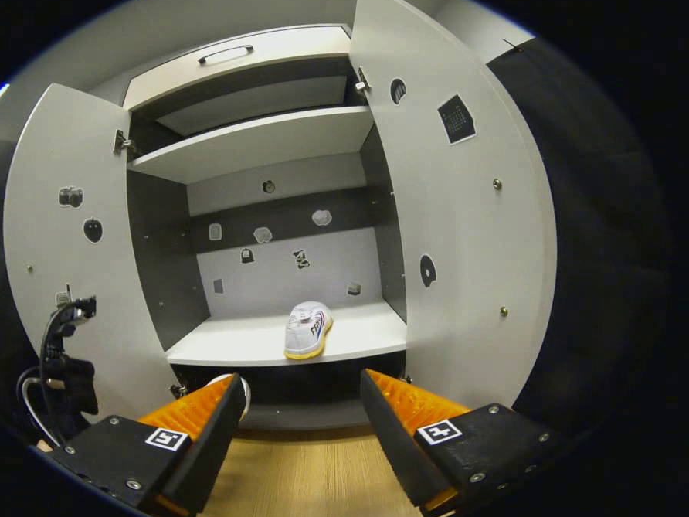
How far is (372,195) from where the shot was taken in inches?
23.02

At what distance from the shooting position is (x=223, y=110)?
0.481 metres

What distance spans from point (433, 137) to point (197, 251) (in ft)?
2.144

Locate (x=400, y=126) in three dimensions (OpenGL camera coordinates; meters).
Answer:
(0.079, 0.186, -0.264)

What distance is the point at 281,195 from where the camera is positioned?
61.7cm

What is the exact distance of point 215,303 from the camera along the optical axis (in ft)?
2.054

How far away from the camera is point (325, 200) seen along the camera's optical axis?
24.88 inches

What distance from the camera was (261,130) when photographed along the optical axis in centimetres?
37.3

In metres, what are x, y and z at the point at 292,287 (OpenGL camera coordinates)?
(-0.139, -0.090, -0.647)

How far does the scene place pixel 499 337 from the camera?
6.19 inches

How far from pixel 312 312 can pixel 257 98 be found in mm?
607

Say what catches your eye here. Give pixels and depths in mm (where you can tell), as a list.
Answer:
- handle (225, 53)
- wooden floor (303, 479)
- shelf (233, 347): 423 mm

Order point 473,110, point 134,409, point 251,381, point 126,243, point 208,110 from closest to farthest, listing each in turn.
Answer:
point 473,110
point 134,409
point 126,243
point 208,110
point 251,381

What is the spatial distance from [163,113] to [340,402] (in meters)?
0.902

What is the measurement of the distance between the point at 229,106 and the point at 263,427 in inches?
34.76

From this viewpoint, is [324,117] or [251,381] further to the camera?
[251,381]

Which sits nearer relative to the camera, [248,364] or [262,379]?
[248,364]

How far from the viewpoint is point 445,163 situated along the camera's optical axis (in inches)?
7.88
